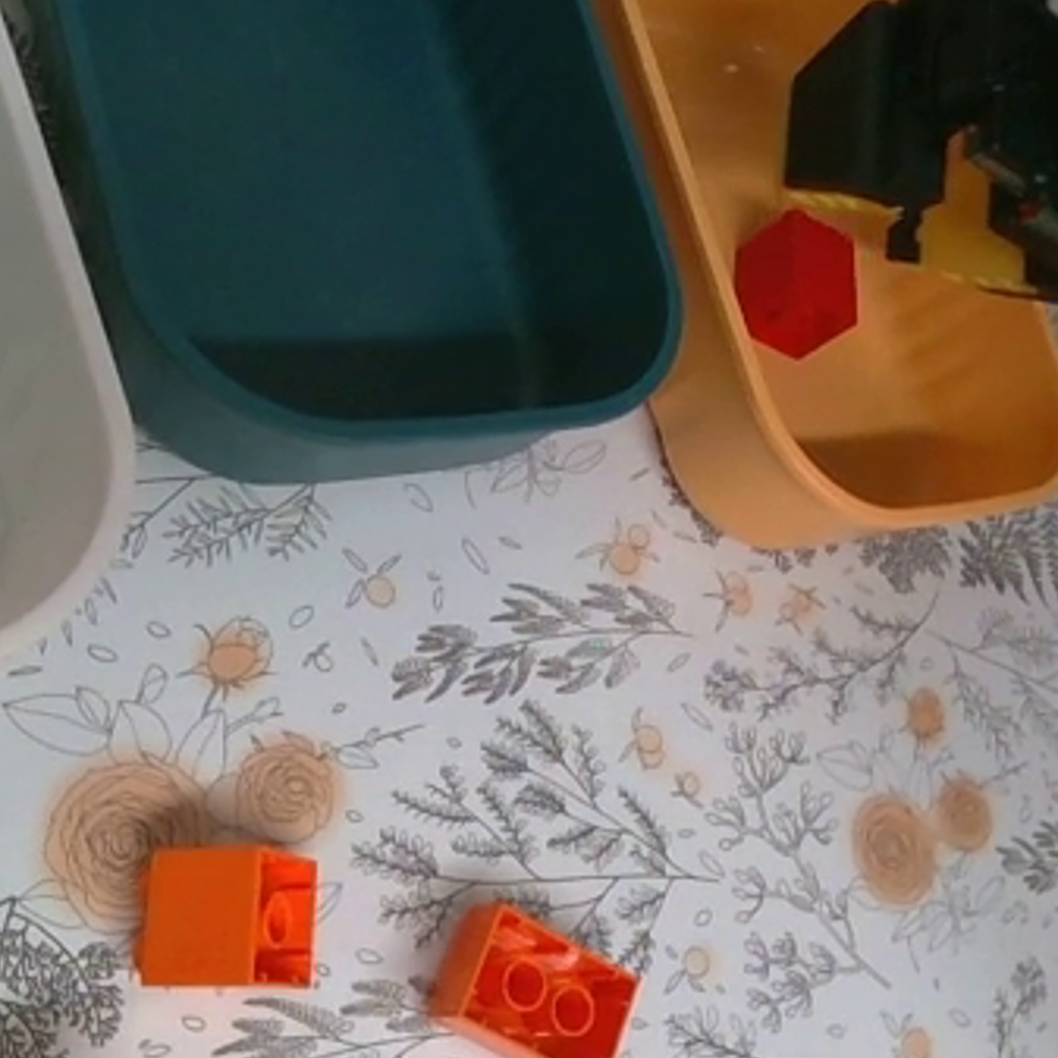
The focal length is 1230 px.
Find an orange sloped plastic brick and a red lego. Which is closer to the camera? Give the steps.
Orange sloped plastic brick: pixel (532, 996), depth ≈ 32.0 cm
Red lego: pixel (798, 268), depth ≈ 44.7 cm
Depths: 32.0 < 44.7
Answer: orange sloped plastic brick
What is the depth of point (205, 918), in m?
0.281
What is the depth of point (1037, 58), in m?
0.341
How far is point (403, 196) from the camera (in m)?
0.399
